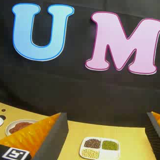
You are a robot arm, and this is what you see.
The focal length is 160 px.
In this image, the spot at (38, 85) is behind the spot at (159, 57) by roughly 159 mm.
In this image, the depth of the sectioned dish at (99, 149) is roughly 598 mm.
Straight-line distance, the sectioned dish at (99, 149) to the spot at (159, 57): 535 mm.
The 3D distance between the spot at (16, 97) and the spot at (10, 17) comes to 494 mm.
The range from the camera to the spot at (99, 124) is 855 mm.
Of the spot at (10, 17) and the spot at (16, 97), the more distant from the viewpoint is the spot at (16, 97).
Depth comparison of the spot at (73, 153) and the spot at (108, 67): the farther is the spot at (108, 67).
